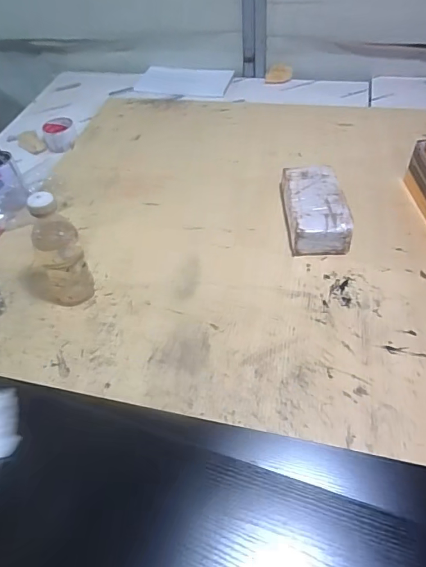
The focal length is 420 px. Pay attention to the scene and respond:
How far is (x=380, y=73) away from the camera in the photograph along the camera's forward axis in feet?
4.36

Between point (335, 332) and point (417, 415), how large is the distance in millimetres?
169

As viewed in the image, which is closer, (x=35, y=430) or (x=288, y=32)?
(x=35, y=430)

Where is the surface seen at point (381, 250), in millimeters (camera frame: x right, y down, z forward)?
(323, -64, 807)

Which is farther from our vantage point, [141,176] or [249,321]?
[141,176]

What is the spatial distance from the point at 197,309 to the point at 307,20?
1043 mm

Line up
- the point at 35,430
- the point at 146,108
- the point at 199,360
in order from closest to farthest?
the point at 35,430 < the point at 199,360 < the point at 146,108

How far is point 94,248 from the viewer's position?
84.9cm

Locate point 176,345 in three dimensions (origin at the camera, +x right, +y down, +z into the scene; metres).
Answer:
(-0.060, 0.102, 0.690)

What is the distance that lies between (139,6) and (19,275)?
1.02m

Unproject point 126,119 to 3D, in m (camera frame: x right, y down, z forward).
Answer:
(-0.250, -0.471, 1.210)

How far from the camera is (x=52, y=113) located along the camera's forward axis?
4.143ft

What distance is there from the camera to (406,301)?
2.371 ft

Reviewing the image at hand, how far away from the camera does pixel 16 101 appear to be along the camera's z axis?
1.67m

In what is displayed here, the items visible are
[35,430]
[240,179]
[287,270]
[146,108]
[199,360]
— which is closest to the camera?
[35,430]

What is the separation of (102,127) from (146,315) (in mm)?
699

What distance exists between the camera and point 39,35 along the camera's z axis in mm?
1470

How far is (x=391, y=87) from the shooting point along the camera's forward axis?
4.239 ft

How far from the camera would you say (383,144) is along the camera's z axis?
1.03 meters

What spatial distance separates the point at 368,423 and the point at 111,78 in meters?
1.36

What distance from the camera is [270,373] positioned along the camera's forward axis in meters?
0.64

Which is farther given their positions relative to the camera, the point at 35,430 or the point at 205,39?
the point at 205,39

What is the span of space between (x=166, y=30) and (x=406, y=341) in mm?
1248
